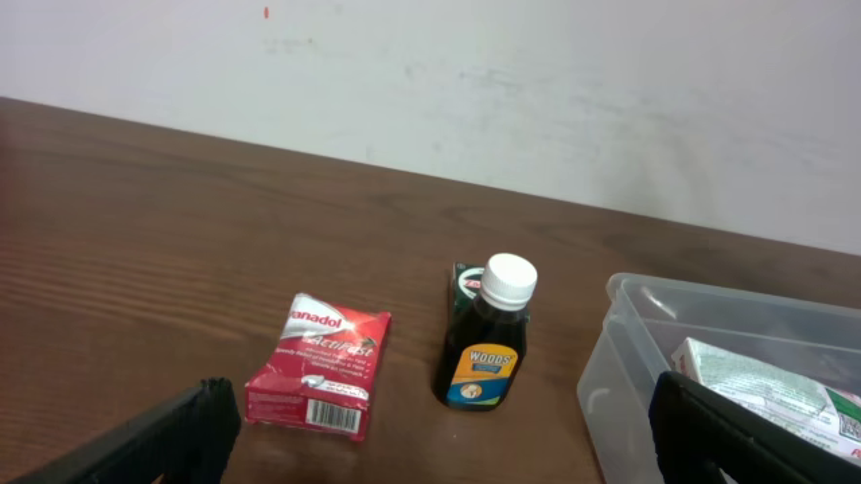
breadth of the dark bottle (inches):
1.9
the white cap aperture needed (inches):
1.2
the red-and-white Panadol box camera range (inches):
9.7
